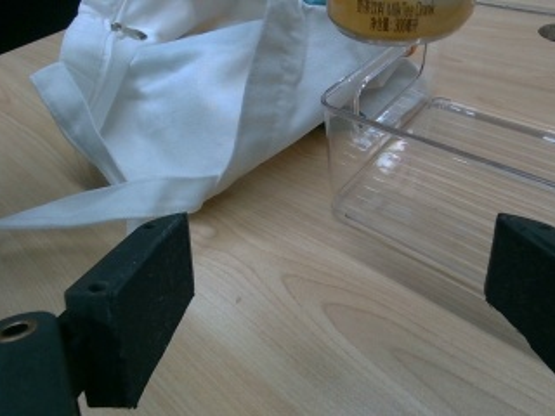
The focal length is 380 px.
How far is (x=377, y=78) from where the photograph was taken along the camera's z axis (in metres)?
0.229

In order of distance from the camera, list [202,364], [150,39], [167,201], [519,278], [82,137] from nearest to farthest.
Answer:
[519,278], [202,364], [167,201], [82,137], [150,39]

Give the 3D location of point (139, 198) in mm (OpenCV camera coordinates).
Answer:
(-76, -5, 214)

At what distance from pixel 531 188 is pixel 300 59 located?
142 millimetres

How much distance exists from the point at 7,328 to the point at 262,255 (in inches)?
6.27

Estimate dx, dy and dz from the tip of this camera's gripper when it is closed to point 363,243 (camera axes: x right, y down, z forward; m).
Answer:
(0.032, 0.014, 0.103)

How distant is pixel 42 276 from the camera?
9.33 inches

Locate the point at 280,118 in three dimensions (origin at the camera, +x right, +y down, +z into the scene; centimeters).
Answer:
(0.2, -5.2, 22.2)

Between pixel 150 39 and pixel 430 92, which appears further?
pixel 150 39

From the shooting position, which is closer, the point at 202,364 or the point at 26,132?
the point at 202,364

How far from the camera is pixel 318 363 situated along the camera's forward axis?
0.172 m

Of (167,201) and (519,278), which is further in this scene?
(167,201)

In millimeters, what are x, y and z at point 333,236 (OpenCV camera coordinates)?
(34, 17, 221)

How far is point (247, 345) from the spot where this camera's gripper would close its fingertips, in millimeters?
99

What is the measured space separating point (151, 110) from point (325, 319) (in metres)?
0.216

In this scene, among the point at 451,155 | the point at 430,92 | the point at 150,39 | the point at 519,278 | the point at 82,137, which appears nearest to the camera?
the point at 519,278

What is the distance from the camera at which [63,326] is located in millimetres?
67

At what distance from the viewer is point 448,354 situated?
0.164 meters

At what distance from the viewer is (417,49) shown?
9.70 inches

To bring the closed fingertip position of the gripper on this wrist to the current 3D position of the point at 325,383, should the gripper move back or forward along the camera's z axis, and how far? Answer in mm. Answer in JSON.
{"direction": "forward", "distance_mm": 54}

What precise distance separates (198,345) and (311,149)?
15.9cm

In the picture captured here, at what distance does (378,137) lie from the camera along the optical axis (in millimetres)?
174

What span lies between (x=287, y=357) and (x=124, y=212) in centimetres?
11.8

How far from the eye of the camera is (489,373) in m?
0.156

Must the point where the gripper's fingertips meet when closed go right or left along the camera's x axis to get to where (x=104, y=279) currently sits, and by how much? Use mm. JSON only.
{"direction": "left", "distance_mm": 48}

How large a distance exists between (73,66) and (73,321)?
0.904ft

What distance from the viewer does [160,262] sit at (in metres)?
0.083
